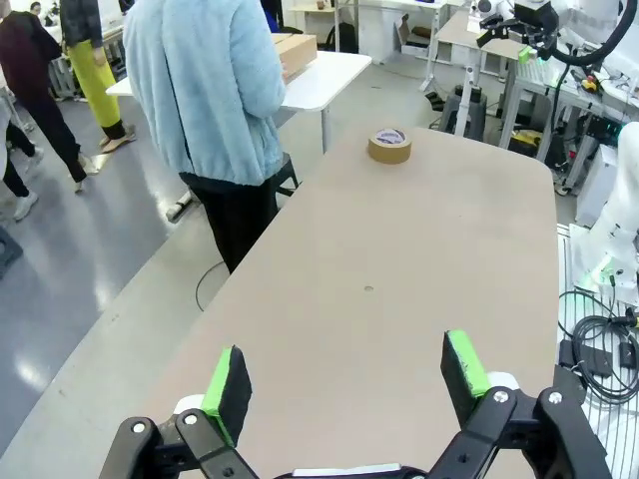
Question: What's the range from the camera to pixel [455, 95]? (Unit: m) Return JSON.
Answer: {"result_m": 2.288}

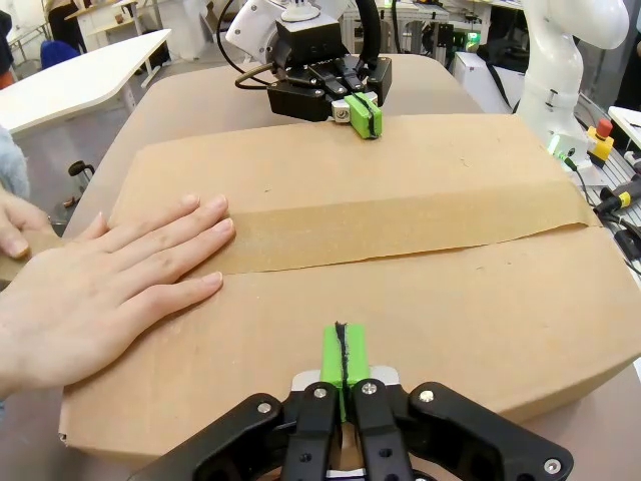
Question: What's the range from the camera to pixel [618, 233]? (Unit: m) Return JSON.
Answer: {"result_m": 0.506}

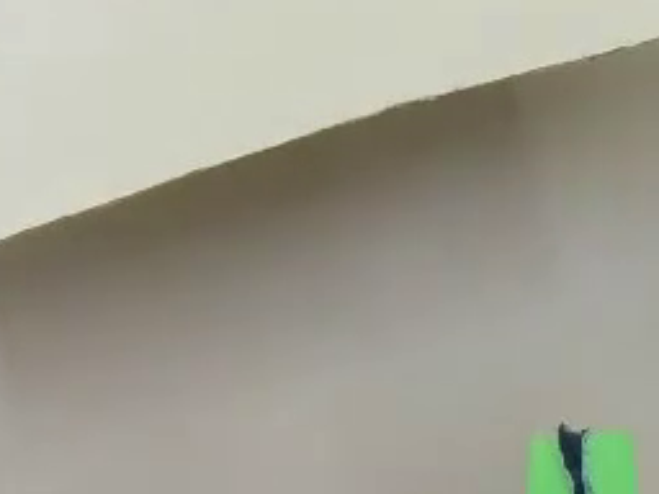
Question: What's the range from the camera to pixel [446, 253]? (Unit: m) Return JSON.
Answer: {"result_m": 0.410}

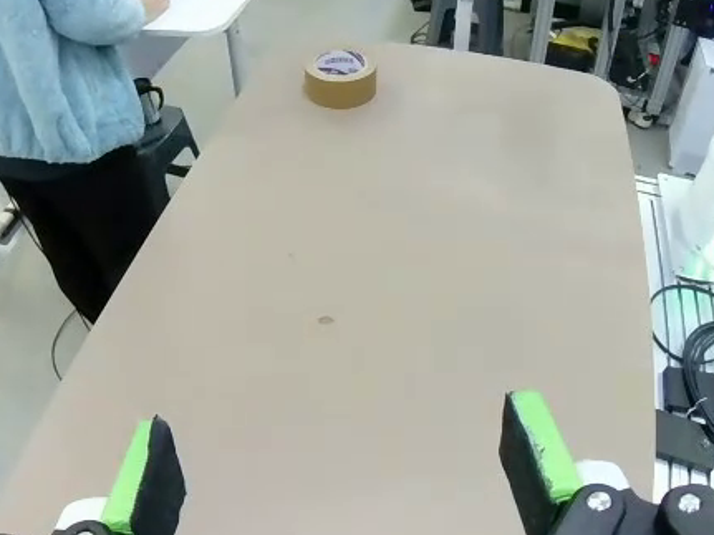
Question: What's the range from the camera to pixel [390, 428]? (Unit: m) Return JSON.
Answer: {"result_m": 0.544}

